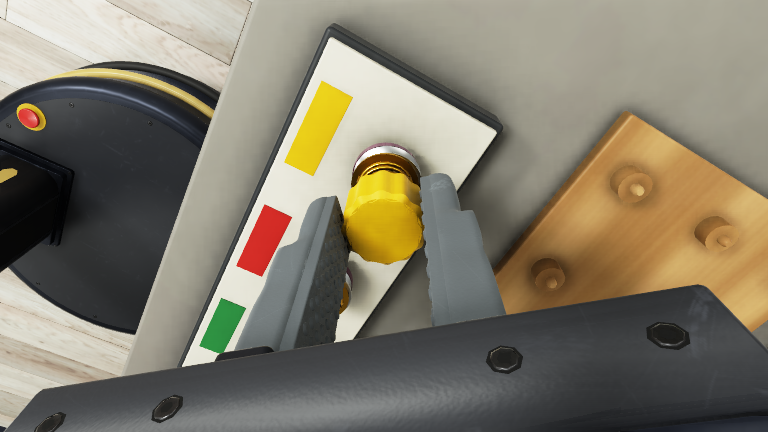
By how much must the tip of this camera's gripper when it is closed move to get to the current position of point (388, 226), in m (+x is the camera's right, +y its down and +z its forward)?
(0.001, 0.006, -0.013)

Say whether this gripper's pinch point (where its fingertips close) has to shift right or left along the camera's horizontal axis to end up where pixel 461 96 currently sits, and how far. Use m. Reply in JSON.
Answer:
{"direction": "right", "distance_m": 0.034}

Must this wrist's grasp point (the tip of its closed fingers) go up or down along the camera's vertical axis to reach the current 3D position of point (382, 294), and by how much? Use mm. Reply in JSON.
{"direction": "down", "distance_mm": 43}

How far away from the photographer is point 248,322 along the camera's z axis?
0.101 meters

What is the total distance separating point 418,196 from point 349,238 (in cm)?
2.7

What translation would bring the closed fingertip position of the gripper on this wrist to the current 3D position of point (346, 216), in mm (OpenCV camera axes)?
(-12, 2, -13)

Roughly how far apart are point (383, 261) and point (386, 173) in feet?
0.099

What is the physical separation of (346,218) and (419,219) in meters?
0.024

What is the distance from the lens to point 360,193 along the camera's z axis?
142 mm

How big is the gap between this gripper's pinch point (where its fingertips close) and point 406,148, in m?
0.043

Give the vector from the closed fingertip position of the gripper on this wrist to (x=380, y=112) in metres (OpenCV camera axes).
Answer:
(-0.002, -0.041, 0.025)

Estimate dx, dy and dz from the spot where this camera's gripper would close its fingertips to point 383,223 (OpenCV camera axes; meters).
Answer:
(0.000, 0.005, -0.013)

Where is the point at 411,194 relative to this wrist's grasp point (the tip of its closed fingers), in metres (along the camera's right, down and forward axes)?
(0.009, -0.005, -0.010)

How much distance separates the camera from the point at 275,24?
0.186 m

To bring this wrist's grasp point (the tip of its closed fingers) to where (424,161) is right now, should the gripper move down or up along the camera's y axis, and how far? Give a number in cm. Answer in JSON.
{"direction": "up", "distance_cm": 2.2}

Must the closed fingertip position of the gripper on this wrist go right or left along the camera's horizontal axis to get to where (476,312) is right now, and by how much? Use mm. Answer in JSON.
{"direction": "right", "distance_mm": 18}

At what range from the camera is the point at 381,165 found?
168 mm

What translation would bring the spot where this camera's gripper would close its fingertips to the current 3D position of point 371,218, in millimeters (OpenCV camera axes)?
(-4, 3, -14)

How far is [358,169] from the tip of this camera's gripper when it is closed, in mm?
25

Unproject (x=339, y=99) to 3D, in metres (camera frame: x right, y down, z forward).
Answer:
(-0.018, -0.047, 0.178)
